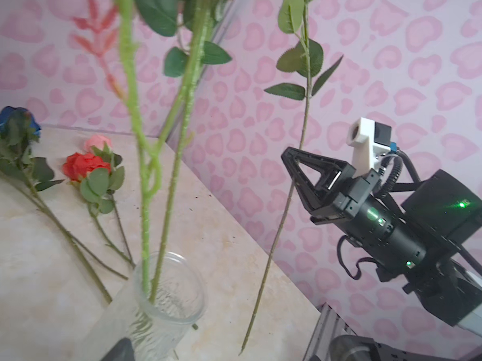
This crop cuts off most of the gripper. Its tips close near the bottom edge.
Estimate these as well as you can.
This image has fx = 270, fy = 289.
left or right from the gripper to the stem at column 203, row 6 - left
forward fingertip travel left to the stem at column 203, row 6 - 177 millimeters
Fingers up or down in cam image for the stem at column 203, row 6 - up
